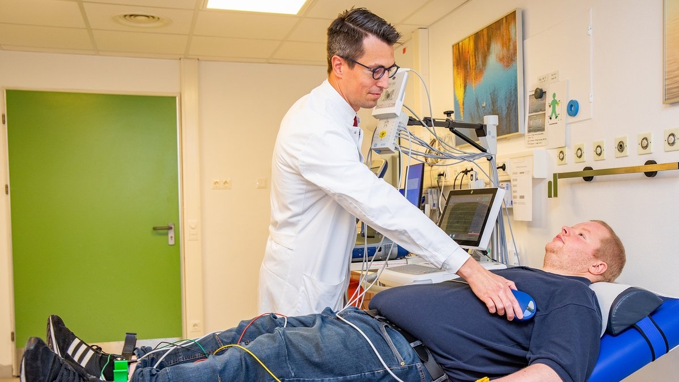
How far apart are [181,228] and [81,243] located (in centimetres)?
69

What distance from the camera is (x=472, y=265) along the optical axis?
1.44m

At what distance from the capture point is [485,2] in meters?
2.88

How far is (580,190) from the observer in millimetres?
2221

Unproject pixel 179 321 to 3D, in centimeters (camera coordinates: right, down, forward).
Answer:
(-121, 98, 406)

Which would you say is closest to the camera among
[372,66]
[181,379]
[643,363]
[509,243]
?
[181,379]

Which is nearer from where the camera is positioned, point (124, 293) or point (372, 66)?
point (372, 66)

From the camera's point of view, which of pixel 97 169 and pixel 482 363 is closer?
pixel 482 363

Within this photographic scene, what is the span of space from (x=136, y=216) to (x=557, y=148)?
9.73 ft

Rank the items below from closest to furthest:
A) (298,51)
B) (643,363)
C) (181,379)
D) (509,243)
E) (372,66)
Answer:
1. (181,379)
2. (643,363)
3. (372,66)
4. (509,243)
5. (298,51)

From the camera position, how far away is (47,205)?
3.81 metres

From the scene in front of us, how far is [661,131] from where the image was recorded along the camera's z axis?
1.83 meters

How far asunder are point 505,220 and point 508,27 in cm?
97

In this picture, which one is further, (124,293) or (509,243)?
(124,293)

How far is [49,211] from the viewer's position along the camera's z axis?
12.5ft

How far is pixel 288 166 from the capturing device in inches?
66.9

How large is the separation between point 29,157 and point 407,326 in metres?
3.38

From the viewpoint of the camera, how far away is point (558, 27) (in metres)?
2.35

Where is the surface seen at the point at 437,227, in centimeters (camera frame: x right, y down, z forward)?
(27, 10, 147)

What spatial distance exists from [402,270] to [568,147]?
2.87ft

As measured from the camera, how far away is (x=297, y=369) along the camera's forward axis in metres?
1.27

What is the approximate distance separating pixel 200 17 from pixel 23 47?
1.42 metres

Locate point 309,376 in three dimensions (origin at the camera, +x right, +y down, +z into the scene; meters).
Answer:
(-0.07, 0.44, 1.28)
